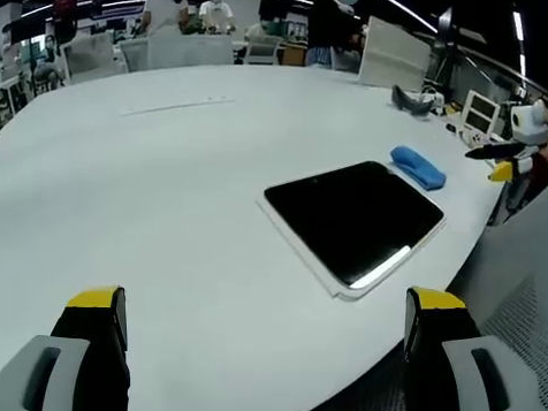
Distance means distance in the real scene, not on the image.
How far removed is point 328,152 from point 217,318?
1.118ft

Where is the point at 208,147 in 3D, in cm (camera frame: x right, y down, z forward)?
(-11.2, -10.0, 40.4)

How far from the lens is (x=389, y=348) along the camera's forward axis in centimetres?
17.4

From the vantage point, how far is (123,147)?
1.272 ft

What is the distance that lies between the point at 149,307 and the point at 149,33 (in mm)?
2379

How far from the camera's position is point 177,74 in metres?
0.917

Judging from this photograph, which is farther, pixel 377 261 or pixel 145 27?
pixel 145 27

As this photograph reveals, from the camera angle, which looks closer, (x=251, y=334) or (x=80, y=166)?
(x=251, y=334)

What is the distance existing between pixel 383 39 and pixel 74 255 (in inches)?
55.53

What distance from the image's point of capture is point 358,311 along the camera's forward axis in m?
0.203

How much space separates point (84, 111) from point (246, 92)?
0.544 m

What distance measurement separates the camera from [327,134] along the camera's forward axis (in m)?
0.500

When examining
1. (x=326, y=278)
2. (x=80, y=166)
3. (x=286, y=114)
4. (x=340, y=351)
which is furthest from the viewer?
(x=286, y=114)

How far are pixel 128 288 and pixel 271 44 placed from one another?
3516 mm

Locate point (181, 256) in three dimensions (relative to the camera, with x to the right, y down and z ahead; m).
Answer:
(-0.093, 0.051, 0.230)

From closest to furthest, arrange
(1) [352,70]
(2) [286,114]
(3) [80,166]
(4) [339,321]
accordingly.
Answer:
(4) [339,321]
(3) [80,166]
(2) [286,114]
(1) [352,70]

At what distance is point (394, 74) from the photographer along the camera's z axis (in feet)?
3.716

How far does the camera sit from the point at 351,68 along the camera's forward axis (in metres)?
1.492

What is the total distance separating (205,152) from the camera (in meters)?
0.390

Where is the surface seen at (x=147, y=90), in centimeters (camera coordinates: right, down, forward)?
(-43.5, -40.1, 69.9)

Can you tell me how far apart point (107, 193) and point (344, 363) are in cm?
34.9

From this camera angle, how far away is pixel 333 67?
1.454 meters

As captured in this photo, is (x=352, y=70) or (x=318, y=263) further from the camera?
(x=352, y=70)
